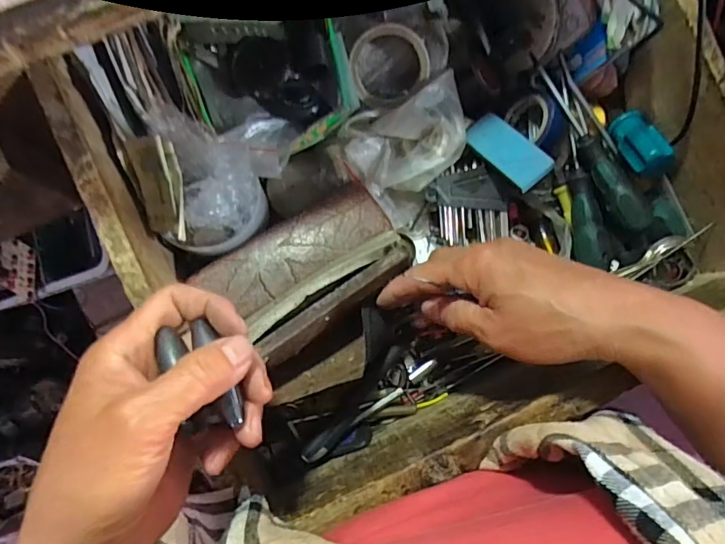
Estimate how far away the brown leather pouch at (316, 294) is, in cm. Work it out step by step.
Edge pixels: (240, 314), (379, 206)
Actual size: about 12.0 cm
Size in pixels = sqrt((379 - 240)^2 + (314 - 206)^2) = 176 px
Focal length: about 490 px
Distance = focal length * actual size / size in pixels = 490 * 12.0 / 176 = 33.4 cm
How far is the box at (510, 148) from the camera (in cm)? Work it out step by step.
Edge pixels: (475, 121), (541, 179)
Actual size: about 6.5 cm
Size in pixels = sqrt((541 - 475)^2 + (179 - 121)^2) = 88 px
Distance = focal length * actual size / size in pixels = 490 * 6.5 / 88 = 36.2 cm
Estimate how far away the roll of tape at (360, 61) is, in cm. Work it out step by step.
Edge pixels: (389, 22), (389, 107)
Actual size: about 6.4 cm
Size in pixels = 107 - 22 = 85 px
Distance = focal length * actual size / size in pixels = 490 * 6.4 / 85 = 36.9 cm
